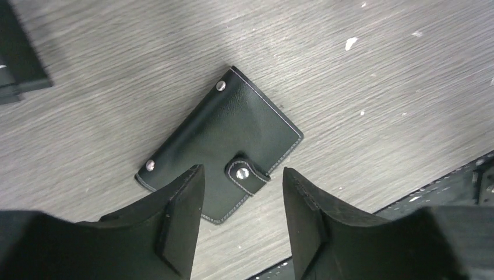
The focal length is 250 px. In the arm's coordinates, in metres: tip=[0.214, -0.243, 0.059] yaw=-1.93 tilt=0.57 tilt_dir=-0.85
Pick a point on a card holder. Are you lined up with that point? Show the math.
Card holder: at (235, 136)
Spot straight below the gripper: (227, 147)
Offset right in the image ≈ 0.007 m
Offset up in the image ≈ 0.008 m
Image right, in the arm's axes = (cos(yaw), sin(yaw)) = (cos(-1.93), sin(-1.93)) = (-0.352, -0.936)
Image up, in the arm's axes = (-sin(yaw), cos(yaw)) = (0.936, -0.352)
Move = offset right × image right + offset up × image up = 0.007 × (-0.352, -0.936) + 0.008 × (0.936, -0.352) = (0.005, -0.009) m
Target = tip + move = (0.214, -0.243) + (0.005, -0.009) = (0.219, -0.252) m
Length of the move = √(0.005² + (-0.009)²) = 0.010 m
Lined up (within 0.02 m)? 0.010 < 0.02, so yes
